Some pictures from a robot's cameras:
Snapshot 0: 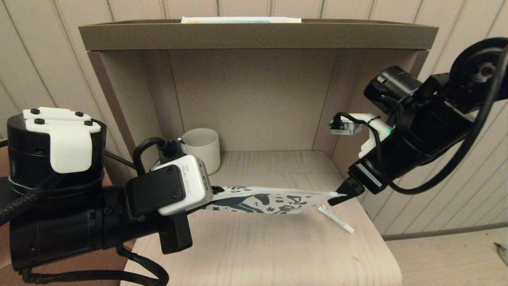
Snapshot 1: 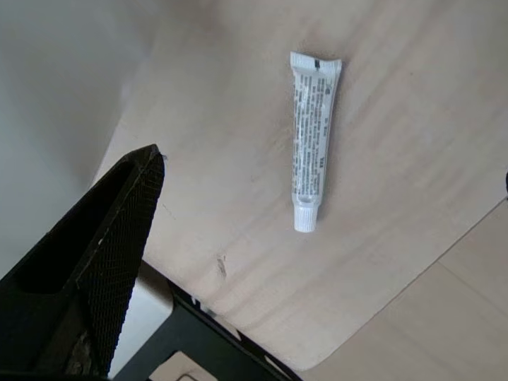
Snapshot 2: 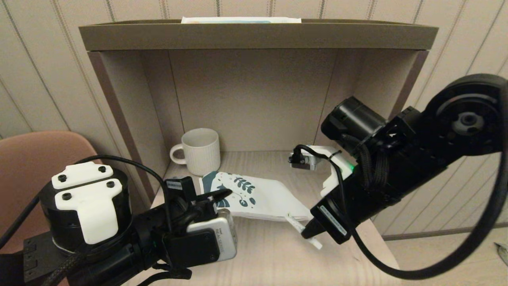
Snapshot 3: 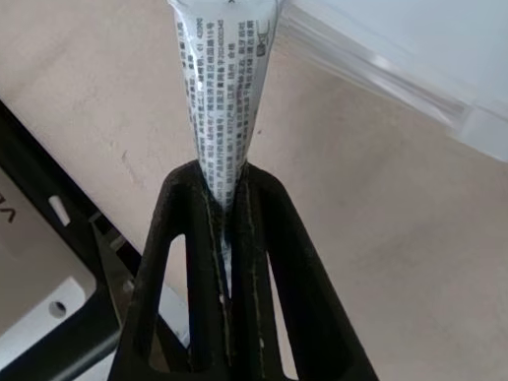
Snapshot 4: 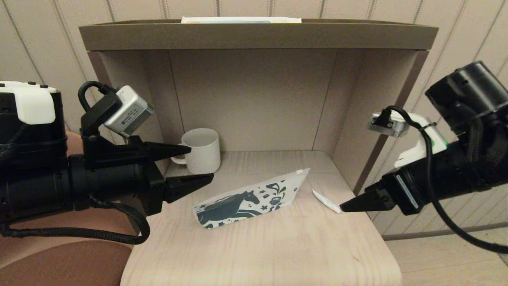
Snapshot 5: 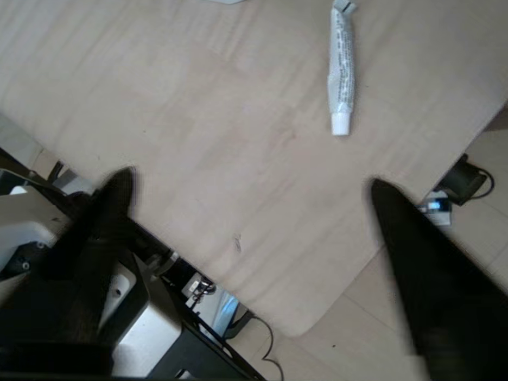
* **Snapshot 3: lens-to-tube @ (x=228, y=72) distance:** 103 mm
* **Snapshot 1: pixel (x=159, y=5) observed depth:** 181 mm
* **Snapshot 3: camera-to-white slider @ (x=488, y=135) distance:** 156 mm
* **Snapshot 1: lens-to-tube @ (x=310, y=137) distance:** 181 mm
